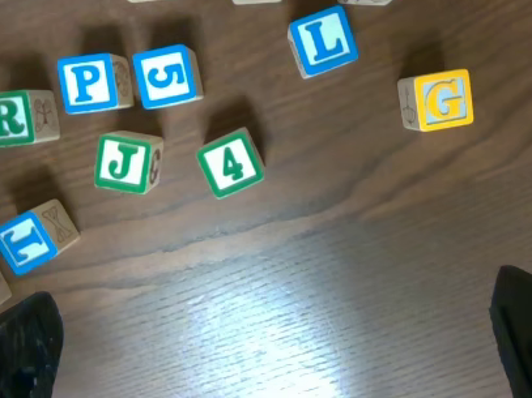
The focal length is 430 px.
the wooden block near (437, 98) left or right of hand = Right
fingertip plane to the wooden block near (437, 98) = 15.1 centimeters
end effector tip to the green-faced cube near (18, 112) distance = 20.4 centimeters
